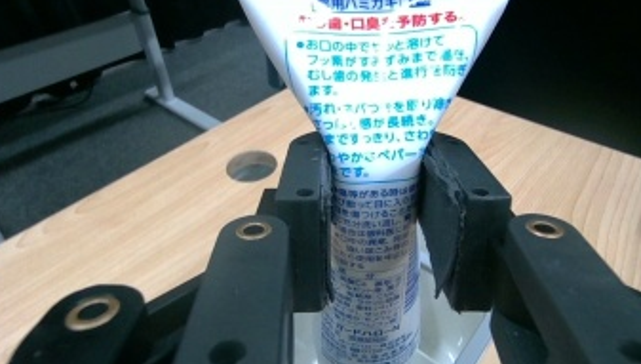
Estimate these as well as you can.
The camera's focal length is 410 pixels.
Q: Please identify which of the tube at (x=375, y=92) and point (x=145, y=189) is nearest the camera.
A: The tube at (x=375, y=92).
Q: Please identify which of point (x=362, y=69) and point (x=514, y=281) is nearest the camera.
A: Point (x=514, y=281).
Q: Please identify which of point (x=176, y=174) and point (x=208, y=343) is nearest the camera.
A: Point (x=208, y=343).
Q: Please identify which of point (x=21, y=172) and point (x=546, y=212) is nearest the camera.
A: Point (x=546, y=212).
